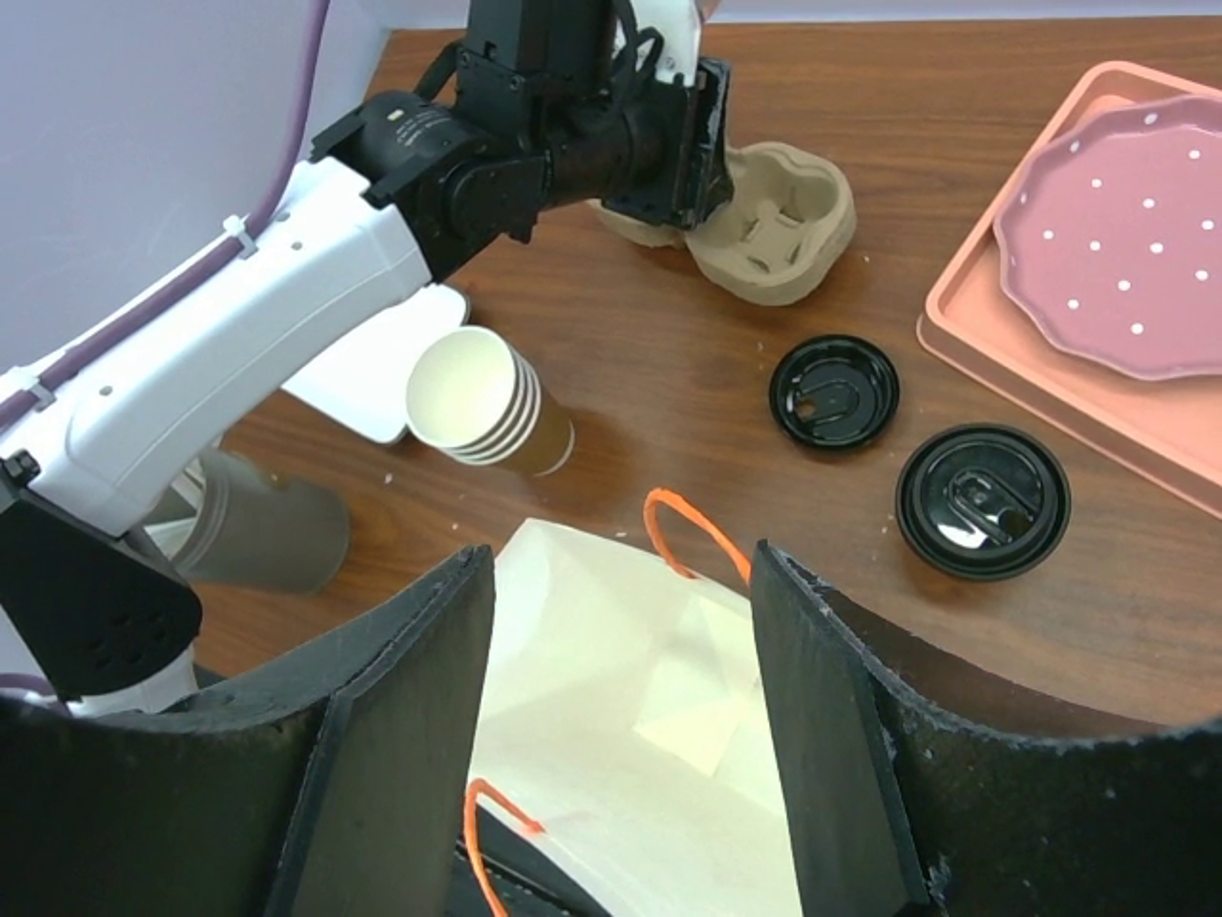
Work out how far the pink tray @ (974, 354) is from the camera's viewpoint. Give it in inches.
Around 19.7in.
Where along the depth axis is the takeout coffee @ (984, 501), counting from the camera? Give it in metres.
Around 0.404m.
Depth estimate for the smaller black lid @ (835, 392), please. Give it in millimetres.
Around 547mm.
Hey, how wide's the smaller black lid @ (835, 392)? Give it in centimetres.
Around 9.0cm.
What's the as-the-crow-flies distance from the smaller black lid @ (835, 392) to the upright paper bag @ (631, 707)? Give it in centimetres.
Around 27.3cm.
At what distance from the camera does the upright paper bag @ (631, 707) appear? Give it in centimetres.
Around 54.3cm.
